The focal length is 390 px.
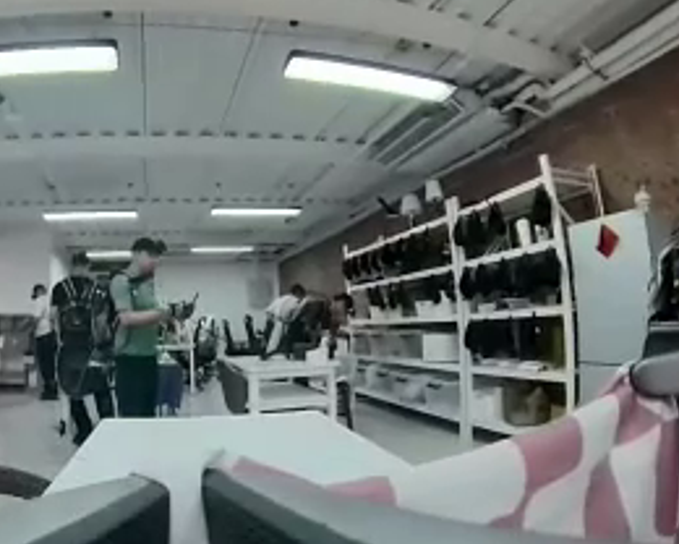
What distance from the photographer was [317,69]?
7.449 feet

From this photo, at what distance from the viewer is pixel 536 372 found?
2753mm

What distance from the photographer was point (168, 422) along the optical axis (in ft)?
3.343

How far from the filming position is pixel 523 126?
353.9 centimetres

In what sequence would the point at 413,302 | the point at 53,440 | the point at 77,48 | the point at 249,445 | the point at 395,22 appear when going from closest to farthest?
1. the point at 249,445
2. the point at 77,48
3. the point at 395,22
4. the point at 53,440
5. the point at 413,302

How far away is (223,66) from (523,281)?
2.639 metres

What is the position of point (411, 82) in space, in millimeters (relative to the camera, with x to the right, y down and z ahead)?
(523, -1220, 2565)

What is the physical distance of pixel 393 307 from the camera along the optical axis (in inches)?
171.47

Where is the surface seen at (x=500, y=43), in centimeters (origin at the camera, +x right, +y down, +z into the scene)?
(122.6, -156.7, 269.4)

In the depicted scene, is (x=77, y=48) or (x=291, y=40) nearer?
(x=77, y=48)

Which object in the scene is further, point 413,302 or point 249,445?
point 413,302

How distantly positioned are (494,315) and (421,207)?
1.416 metres

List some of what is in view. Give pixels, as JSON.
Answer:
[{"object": "table", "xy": [150, 451]}]

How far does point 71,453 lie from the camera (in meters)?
2.447

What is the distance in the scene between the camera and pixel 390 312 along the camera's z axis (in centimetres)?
437.5

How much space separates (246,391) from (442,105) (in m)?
2.529

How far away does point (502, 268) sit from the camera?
10.139 ft

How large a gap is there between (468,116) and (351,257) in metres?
2.273
